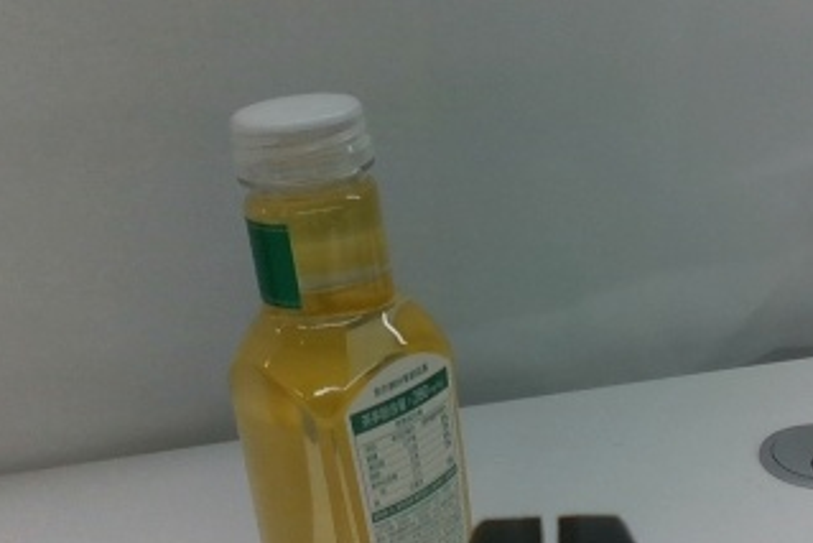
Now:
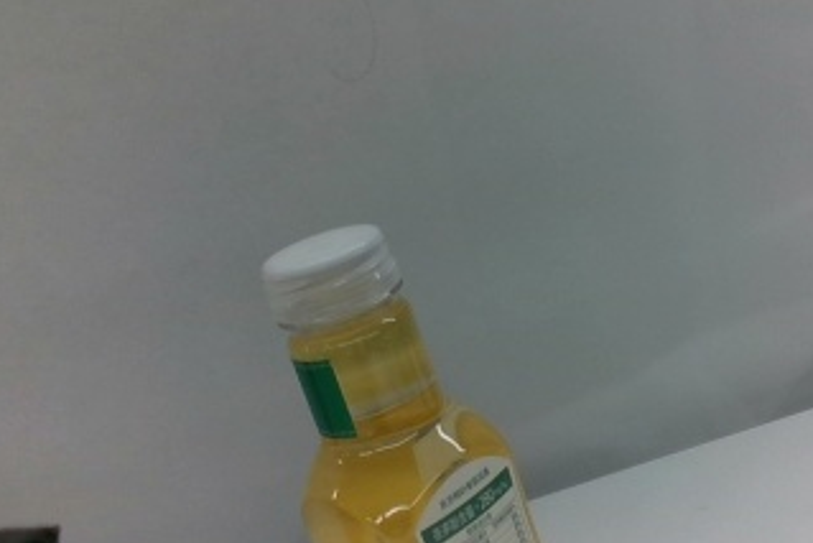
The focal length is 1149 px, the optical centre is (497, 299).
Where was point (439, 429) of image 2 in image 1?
[384, 318]
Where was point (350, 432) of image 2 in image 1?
[294, 303]
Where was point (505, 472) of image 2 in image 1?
[443, 372]
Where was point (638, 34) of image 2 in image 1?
out of view
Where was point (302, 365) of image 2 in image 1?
[255, 226]
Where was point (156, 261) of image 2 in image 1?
[107, 98]
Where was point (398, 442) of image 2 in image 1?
[342, 322]
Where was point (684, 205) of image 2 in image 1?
[653, 144]
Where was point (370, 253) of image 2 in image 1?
[347, 125]
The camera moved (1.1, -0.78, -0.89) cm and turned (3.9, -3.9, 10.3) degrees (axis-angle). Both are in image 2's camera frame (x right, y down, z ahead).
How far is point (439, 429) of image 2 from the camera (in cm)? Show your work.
In image 1: (384, 318)
Lens distortion: small
With the camera's turn undone = (384, 318) rotated by (-3.9, 3.9, -10.3) degrees = (474, 409)
Parallax in x = 474 - 439 = 35 px
Pixels from centre = 474 - 497 = -23 px
Depth = (focal length · move right - pixels from centre · move ahead) / parallax = (1149 · 1.1 - (-23) · (-0.89)) / 35 = (1263.9 - 20.47) / 35 = 1243.43 / 35 = 35.5 cm
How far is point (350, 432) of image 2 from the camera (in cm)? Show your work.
In image 1: (294, 303)
Lens distortion: small
With the camera's turn undone = (294, 303) rotated by (-3.9, 3.9, -10.3) degrees = (384, 410)
Parallax in x = 384 - 350 = 34 px
Pixels from centre = 384 - 497 = -113 px
Depth = (focal length · move right - pixels from centre · move ahead) / parallax = (1149 · 1.1 - (-113) · (-0.89)) / 34 = (1263.9 - 100.57) / 34 = 1163.33 / 34 = 34.2 cm
